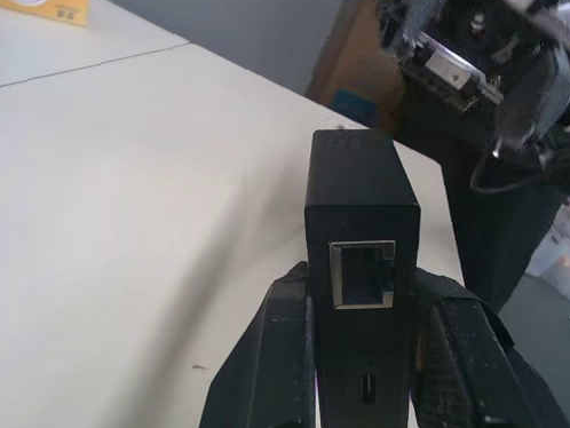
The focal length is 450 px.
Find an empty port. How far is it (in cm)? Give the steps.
Location: (364, 276)
Edge pixels: (331, 275), (394, 275)
Size in pixels = 394 - 331 = 63 px
Actual size ~ 1.1 cm
Depth = focal length * actual size / size in pixels = 450 * 1.1 / 63 = 7.9 cm
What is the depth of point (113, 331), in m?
0.200
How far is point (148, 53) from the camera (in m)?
0.537
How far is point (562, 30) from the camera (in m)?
0.160
